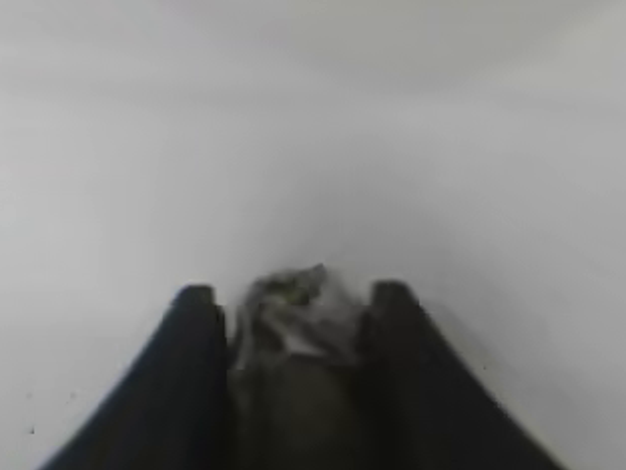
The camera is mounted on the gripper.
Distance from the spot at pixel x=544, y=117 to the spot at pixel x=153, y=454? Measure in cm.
Looks like 7.5 cm.

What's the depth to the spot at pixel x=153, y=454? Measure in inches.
I'd say 3.3 in.

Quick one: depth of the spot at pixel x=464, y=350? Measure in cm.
About 13.3 cm.

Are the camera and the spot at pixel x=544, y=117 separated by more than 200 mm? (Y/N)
N

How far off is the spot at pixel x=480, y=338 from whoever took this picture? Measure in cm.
Roughly 13.3 cm from the viewpoint.

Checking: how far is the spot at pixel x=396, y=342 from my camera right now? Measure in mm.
101 mm from the camera.

